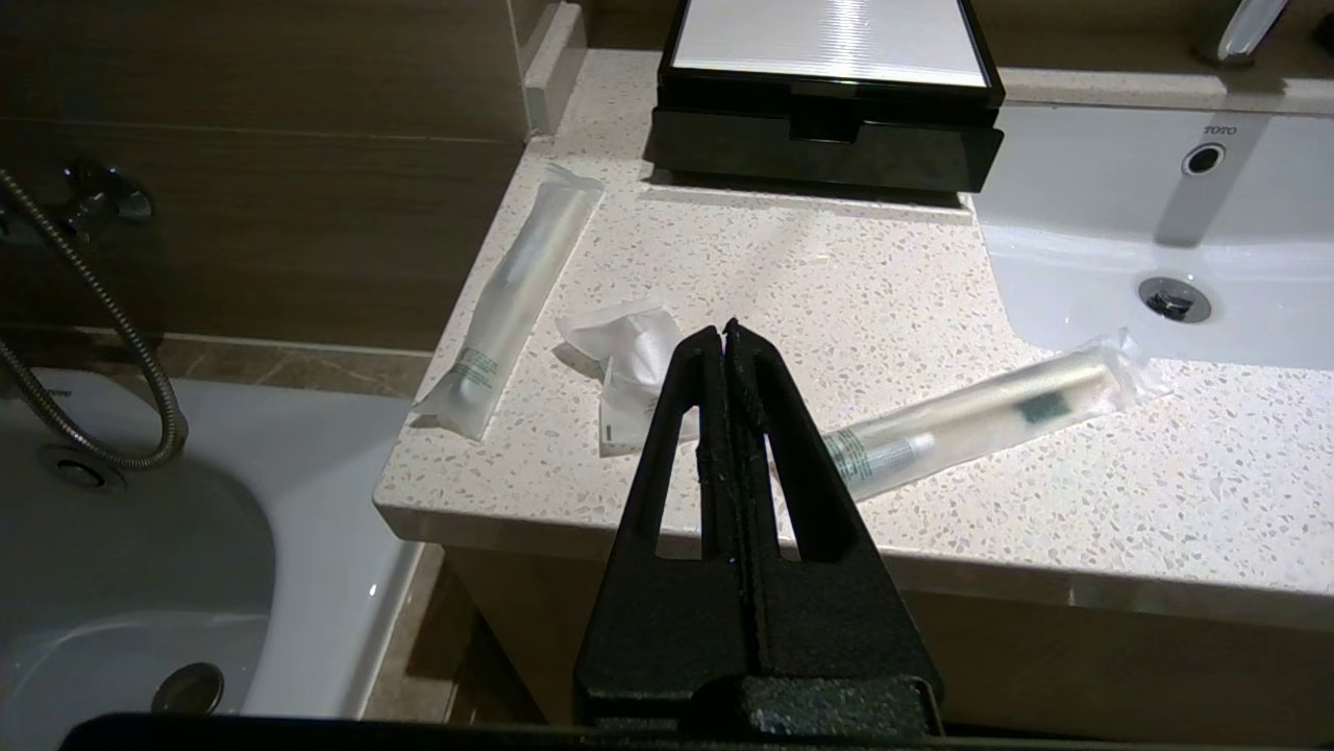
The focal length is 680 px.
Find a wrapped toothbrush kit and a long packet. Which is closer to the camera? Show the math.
Wrapped toothbrush kit: pixel (980, 417), depth ≈ 32.6 cm
Long packet: pixel (511, 298), depth ≈ 37.2 cm
Compare the depths: 32.6 < 37.2
Answer: wrapped toothbrush kit
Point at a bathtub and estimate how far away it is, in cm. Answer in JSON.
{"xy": [126, 584], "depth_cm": 81.6}
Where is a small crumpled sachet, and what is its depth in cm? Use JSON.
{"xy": [625, 365], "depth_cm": 33.7}
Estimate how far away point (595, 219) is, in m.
0.439
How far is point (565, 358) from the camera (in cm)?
36.3
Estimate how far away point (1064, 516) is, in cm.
30.0
